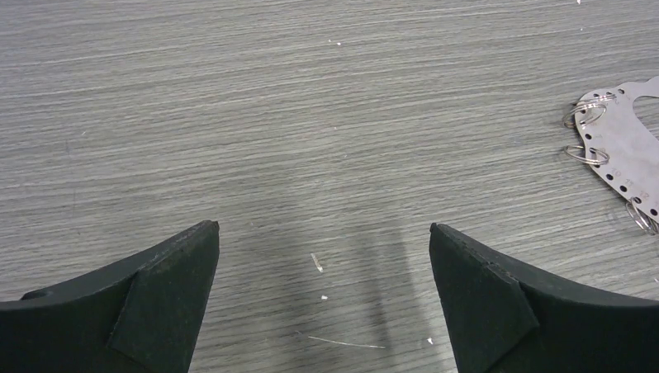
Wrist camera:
what is distance of pixel (637, 34) to the camera
Measure in centimeters. Digits only.
25.2

Let me know whether pixel (278, 295) is farther from the camera than 30 centimetres.
No.

How far from the camera would you say pixel (225, 205) is (centimeters)? Digits only.
19.3

For this image, determine the depth of pixel (150, 336). Measure in centimeters. Digits only.
9.2

Checking: how far is pixel (528, 16) from pixel (373, 170) (centimeters)? Digits only.
17.0

